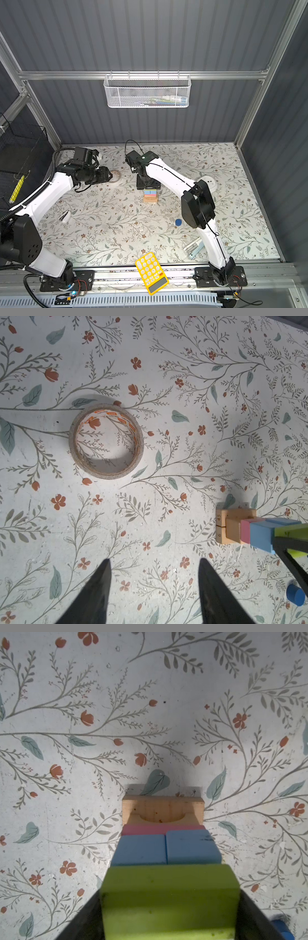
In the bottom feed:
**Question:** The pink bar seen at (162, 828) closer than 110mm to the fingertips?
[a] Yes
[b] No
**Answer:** a

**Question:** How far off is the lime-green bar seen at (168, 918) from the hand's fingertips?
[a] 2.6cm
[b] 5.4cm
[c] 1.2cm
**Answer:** c

